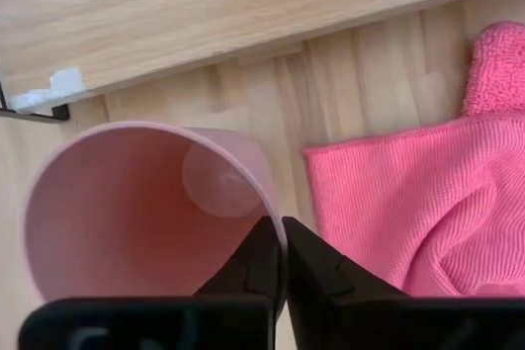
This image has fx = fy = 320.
Operator: Can you tell me which way the gripper should slide sideways to line up with the pink cup?
Robot: left
Operator: gripper left of the pink cloth at (519, 81)?
Robot: Yes
Operator: Judging by the image, which way, down or up, should the pink cloth at (519, 81) go to reach the pink cup?
Robot: down
